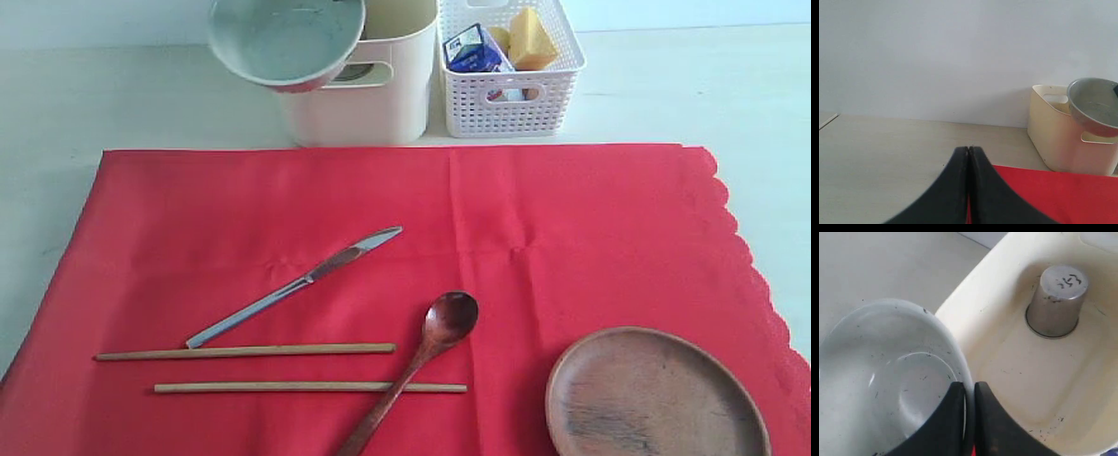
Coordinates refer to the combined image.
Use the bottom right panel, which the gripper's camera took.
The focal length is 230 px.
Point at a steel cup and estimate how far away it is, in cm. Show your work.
Pixel: (1057, 299)
Endpoints: (1043, 336), (1073, 267)
Size in the image = √((1073 - 1043)² + (336 - 267)²) = 75 px
Actual size ≈ 10.0 cm
Distance from the camera = focal length · actual size / size in the image = 230 · 10.0 / 75 = 30.7 cm
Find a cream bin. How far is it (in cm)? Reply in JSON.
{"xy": [1015, 367], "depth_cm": 32.5}
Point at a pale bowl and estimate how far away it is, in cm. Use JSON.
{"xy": [884, 372], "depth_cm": 16.1}
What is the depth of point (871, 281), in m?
0.434
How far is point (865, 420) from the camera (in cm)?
15.2
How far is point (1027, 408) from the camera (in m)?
0.299
